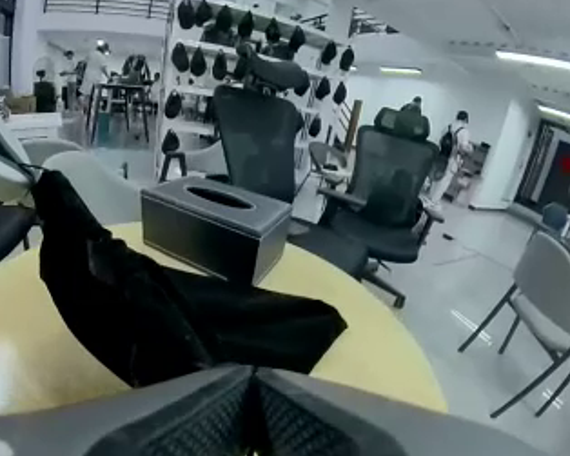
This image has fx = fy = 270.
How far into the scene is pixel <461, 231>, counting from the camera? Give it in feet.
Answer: 11.3
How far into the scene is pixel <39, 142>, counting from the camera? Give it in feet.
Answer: 2.1
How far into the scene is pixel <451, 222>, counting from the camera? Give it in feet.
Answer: 12.1
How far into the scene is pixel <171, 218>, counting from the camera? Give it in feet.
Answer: 1.2
